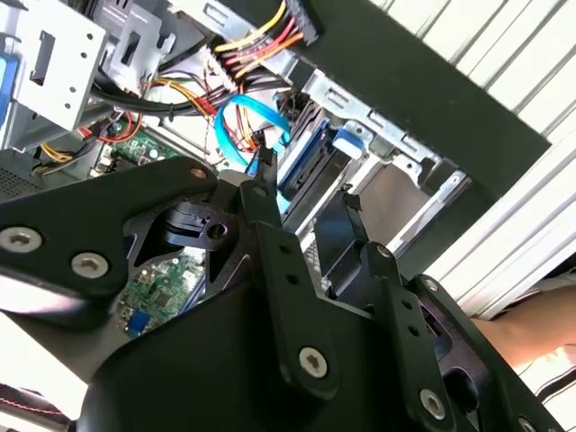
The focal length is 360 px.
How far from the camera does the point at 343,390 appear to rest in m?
0.068

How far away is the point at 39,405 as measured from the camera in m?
0.325

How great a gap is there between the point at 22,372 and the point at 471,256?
0.443 metres

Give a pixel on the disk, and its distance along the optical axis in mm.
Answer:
(310, 166), 214 mm

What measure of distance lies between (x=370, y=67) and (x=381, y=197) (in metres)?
0.172

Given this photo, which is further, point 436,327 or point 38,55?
point 38,55

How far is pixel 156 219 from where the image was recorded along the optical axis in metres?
0.098

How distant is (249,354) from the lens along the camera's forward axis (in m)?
0.067

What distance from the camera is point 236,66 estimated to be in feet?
0.565

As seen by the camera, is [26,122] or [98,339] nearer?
[98,339]

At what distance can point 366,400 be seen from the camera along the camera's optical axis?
0.225ft

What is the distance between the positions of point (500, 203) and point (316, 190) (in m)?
0.270

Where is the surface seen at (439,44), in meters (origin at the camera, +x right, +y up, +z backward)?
(0.136, 0.151, -0.314)

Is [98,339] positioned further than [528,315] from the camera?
No

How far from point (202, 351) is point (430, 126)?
15.9cm

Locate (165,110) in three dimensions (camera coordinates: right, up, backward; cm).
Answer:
(-10.0, 8.6, -29.3)

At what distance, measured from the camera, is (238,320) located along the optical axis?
0.238 feet

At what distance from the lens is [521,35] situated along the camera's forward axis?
12.09 inches
